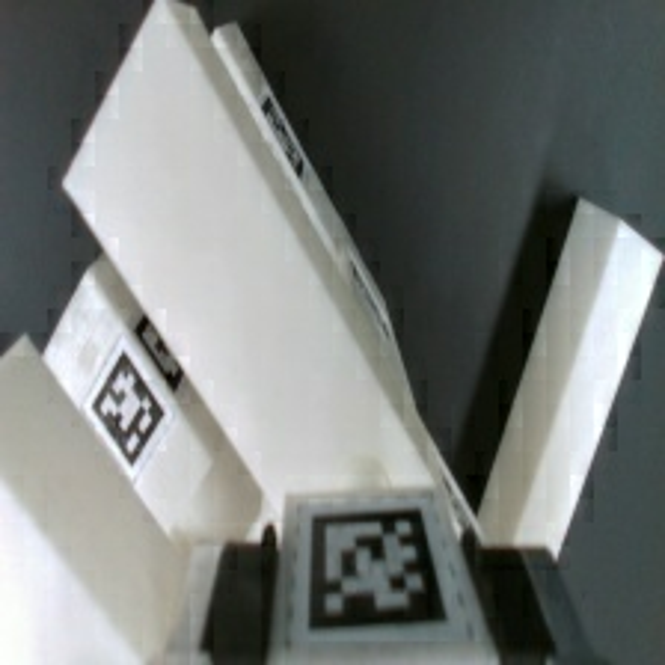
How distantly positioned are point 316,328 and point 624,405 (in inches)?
7.33

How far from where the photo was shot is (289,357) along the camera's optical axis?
10.5cm

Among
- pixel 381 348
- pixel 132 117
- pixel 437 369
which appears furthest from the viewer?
pixel 437 369

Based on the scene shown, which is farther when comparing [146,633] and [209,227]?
[146,633]

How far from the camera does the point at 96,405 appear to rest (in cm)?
17.4

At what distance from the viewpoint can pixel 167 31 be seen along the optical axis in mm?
92

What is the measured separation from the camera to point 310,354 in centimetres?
10.5

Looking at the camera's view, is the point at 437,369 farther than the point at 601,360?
Yes

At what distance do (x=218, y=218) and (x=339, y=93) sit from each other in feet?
0.343

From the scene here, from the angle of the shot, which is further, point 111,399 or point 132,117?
point 111,399

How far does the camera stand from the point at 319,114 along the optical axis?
192 mm

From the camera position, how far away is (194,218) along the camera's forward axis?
99 mm

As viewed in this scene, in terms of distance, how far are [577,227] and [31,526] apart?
20.6cm

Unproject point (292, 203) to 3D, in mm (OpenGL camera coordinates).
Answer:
(-11, 16, -110)

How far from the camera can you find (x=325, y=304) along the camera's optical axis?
0.103 metres

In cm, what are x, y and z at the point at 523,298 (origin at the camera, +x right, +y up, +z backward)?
(8.4, 0.7, -21.1)

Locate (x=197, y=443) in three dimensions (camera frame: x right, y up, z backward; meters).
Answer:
(-0.054, -0.025, -0.180)

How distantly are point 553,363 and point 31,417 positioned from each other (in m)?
0.189

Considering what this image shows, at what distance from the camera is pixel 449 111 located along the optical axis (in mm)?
196

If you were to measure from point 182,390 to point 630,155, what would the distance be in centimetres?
19.6

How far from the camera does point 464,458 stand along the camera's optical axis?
223mm

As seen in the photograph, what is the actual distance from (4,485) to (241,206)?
74mm

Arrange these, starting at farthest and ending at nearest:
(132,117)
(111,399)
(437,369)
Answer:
(437,369) > (111,399) > (132,117)
